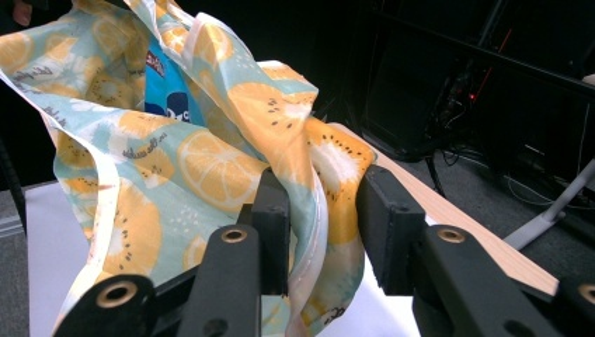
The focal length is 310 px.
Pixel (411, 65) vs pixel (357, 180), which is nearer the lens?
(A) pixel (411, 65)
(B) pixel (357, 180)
(B)
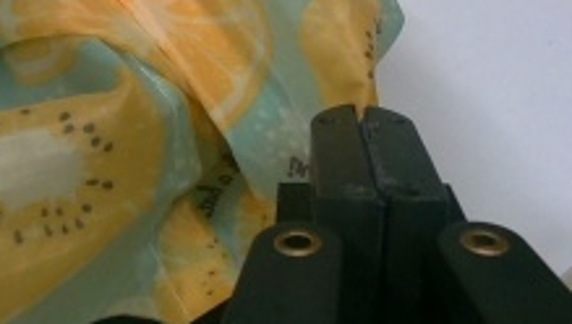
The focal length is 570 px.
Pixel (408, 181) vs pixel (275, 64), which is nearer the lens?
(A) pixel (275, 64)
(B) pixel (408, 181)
(B)
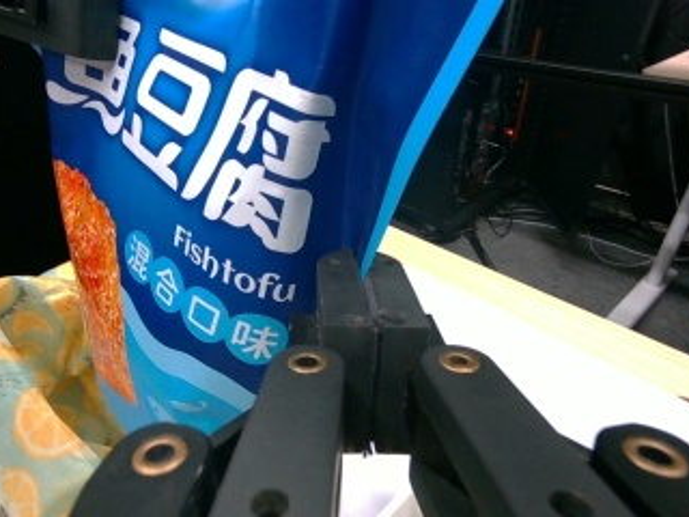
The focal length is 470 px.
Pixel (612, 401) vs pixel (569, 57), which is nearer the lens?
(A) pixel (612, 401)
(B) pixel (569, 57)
(A)
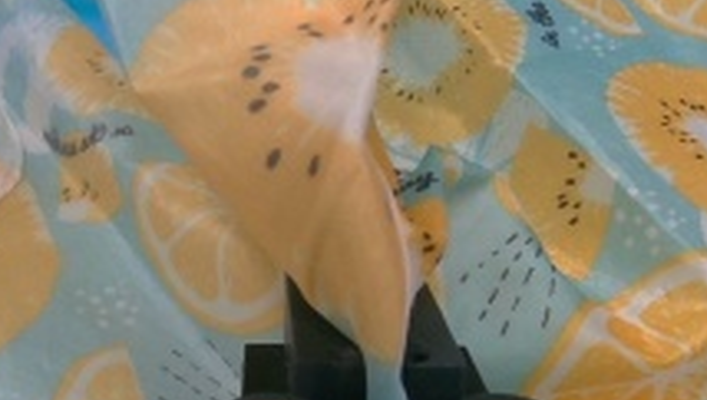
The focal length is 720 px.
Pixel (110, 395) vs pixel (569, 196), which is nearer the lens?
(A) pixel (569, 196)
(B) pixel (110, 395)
(B)
